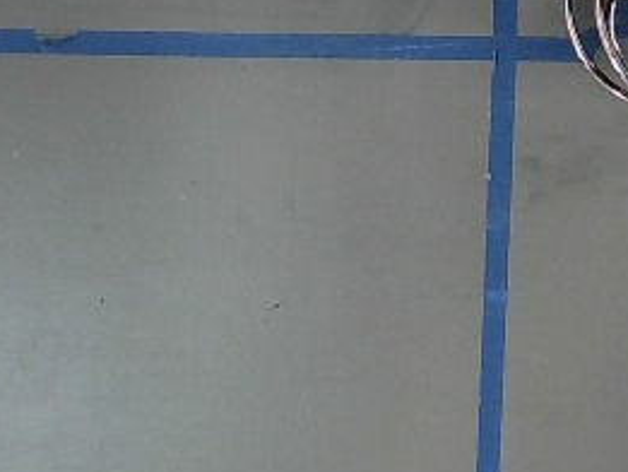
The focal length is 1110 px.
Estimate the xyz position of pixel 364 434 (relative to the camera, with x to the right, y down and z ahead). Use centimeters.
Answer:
(2.2, 8.5, 48.4)

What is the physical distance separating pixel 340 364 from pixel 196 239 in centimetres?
8.1

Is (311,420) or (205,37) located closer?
(205,37)

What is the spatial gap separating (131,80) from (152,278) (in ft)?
0.273

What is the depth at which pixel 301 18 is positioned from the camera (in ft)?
1.468

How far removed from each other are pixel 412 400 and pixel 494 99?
0.438ft

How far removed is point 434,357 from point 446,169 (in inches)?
3.20

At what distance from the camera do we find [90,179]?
469 mm

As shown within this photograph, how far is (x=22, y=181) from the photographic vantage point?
471mm

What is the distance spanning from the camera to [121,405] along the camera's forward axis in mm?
490

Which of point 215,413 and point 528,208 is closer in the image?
point 528,208

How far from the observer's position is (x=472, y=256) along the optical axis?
0.464 metres

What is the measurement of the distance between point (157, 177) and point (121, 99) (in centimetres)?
3.5

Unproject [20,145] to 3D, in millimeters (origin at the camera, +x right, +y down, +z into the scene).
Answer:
(-120, -37, 468)

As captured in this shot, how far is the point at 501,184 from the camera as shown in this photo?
17.95 inches

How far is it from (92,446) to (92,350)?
0.142 ft

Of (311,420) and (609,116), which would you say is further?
(311,420)

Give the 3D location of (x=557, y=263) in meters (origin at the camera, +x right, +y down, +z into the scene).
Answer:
(0.102, 0.012, 0.462)

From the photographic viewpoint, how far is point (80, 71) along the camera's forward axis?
45.9 centimetres

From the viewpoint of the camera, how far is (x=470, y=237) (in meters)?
0.462

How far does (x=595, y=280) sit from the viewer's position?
1.515 ft
